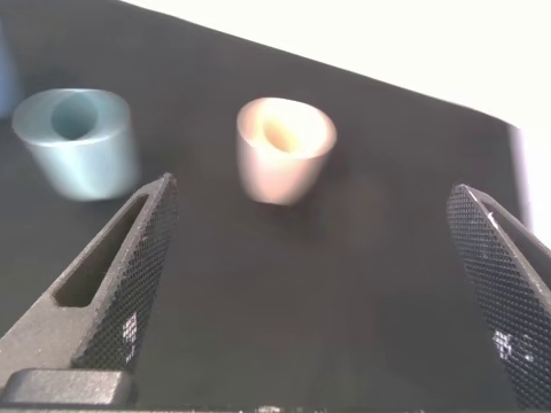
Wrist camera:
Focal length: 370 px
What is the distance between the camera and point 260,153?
37.1 centimetres.
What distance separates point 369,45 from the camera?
60.6 centimetres.
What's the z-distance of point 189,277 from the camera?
38.4 centimetres.
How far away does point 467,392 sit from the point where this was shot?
36.4 centimetres.
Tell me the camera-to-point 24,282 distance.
36.0 centimetres.
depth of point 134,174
43.7 centimetres.
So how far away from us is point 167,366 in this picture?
33.5 centimetres.
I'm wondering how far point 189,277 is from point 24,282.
15.4 centimetres.
